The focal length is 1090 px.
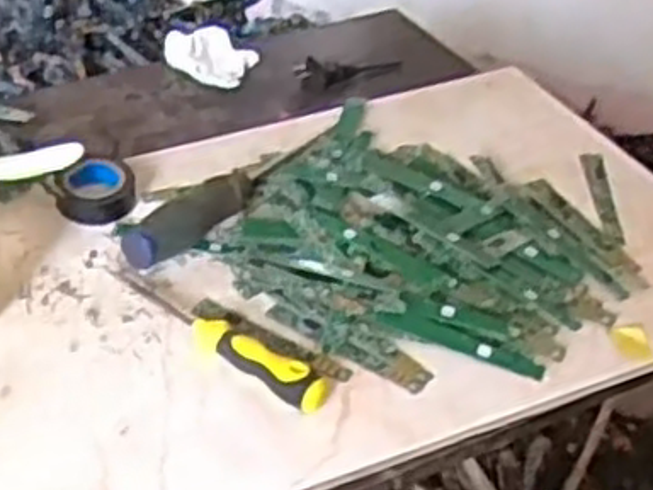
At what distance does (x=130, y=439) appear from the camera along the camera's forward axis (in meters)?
0.538

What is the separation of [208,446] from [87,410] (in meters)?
0.065

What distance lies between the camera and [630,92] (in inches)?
56.75

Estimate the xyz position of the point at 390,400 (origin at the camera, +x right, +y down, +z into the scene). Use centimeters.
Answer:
(3.3, 8.3, 58.7)

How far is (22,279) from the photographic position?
614 mm

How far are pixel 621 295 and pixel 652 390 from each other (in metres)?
0.533

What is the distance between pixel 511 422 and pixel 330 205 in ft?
0.603

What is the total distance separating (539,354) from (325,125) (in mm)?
240

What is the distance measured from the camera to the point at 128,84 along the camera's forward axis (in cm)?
80.2

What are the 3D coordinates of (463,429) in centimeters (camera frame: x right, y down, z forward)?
(7.0, 9.6, 57.4)

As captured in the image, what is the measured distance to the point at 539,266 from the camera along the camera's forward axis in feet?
2.205

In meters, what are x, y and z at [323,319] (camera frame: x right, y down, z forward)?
(-0.002, 0.042, 0.620)

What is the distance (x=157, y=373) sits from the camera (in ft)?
1.883

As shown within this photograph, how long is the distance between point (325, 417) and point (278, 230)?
138 millimetres

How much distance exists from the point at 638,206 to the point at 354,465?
288mm

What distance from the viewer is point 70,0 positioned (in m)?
1.540

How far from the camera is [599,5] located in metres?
1.400

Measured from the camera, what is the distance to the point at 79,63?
4.722ft
